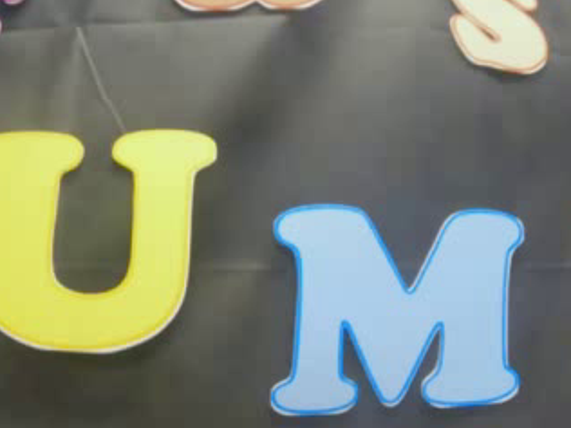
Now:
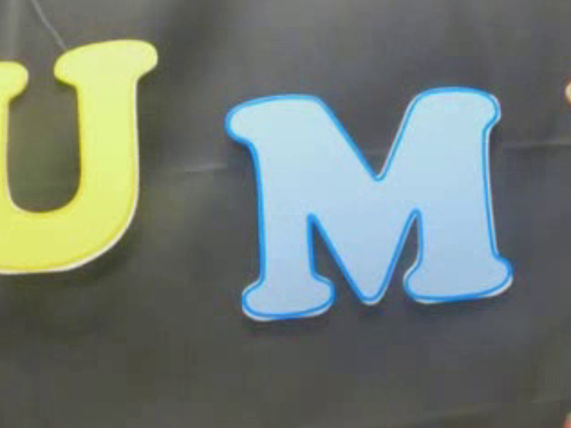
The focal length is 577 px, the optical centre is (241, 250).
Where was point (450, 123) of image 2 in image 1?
[479, 244]
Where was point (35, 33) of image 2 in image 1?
[93, 107]
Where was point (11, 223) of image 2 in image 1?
[53, 299]
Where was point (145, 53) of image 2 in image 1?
[206, 147]
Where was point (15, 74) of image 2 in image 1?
[71, 148]
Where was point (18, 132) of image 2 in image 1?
[68, 208]
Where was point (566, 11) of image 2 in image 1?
out of view
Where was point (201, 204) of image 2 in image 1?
[241, 302]
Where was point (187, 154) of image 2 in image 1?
[231, 251]
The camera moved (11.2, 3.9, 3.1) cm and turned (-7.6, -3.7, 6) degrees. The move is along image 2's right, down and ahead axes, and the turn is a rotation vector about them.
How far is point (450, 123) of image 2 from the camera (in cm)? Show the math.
Match in image 1: (479, 244)
Lens distortion: too large to triangulate
Depth by eye ≈ 77.0 cm
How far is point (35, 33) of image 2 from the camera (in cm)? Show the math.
Match in image 1: (93, 107)
Lens distortion: too large to triangulate
Depth by eye ≈ 79.3 cm
